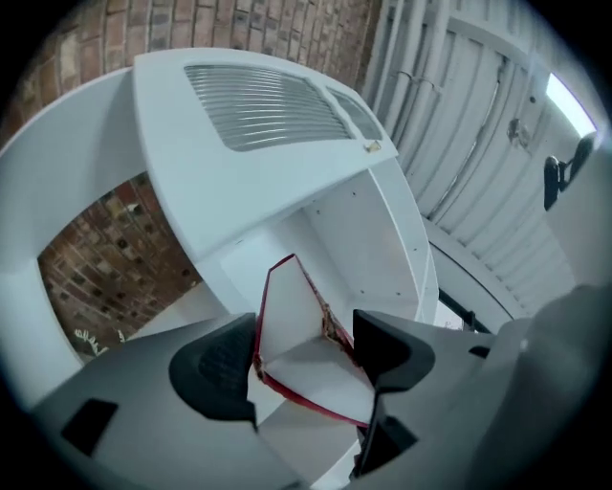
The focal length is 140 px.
**Question:** In the actual world, point column 402, row 189 is how far from point column 417, row 295?
**Answer:** 42.9 cm.

**Question:** For this photo, is point column 242, row 184 or point column 268, row 257 closer to the camera?
**Answer:** Point column 242, row 184.

**Question:** Point column 380, row 172 and point column 268, row 257: distance?
**Answer:** 56.3 cm.

**Question:** What's the range from the camera to point column 380, row 172?
**Answer:** 54.2 cm.

**Question:** Point column 402, row 189 is how far from the camera?
**Answer:** 52.6 cm.

